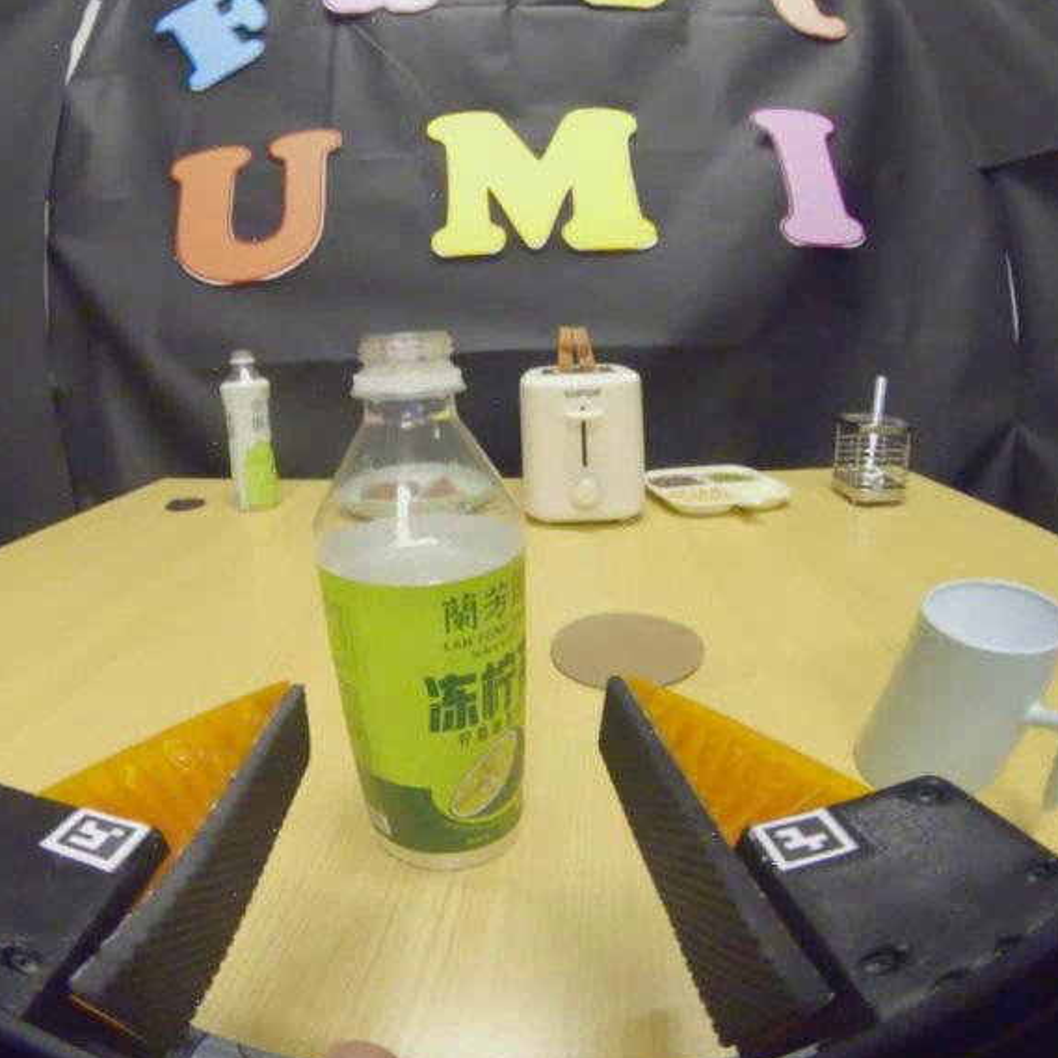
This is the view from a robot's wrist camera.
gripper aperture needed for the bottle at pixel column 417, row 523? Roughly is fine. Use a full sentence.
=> The estimated width of the bottle at pixel column 417, row 523 is 2 inches.
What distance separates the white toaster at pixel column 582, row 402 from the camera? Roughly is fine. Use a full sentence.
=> The distance between the lens and the white toaster at pixel column 582, row 402 is 22 inches.
